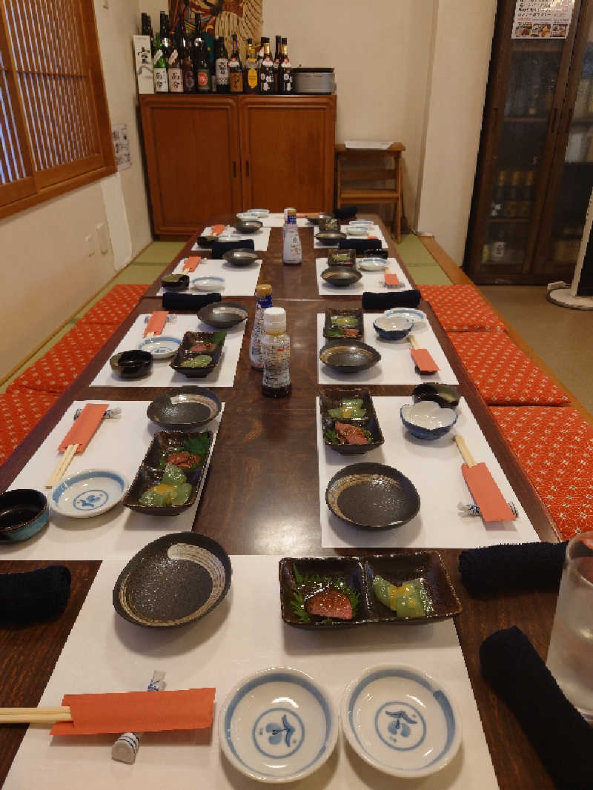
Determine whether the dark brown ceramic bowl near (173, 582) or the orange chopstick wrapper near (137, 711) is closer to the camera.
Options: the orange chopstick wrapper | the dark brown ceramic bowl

the orange chopstick wrapper

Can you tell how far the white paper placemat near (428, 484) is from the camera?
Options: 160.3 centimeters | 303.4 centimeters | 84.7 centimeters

84.7 centimeters

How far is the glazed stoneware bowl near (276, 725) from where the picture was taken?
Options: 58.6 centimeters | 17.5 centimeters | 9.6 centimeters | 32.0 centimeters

58.6 centimeters

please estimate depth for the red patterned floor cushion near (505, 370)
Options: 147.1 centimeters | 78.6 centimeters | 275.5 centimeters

147.1 centimeters

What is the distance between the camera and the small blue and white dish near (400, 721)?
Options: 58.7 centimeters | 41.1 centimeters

58.7 centimeters

